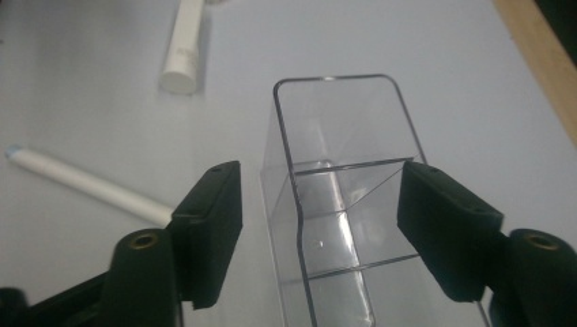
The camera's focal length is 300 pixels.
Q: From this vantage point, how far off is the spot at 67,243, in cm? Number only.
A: 18.4
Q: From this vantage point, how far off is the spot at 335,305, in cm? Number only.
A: 19.7
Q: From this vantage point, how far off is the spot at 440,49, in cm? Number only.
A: 31.0
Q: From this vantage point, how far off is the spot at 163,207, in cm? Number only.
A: 19.2
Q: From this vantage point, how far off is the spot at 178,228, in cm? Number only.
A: 6.7
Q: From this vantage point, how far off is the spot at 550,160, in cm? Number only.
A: 27.7
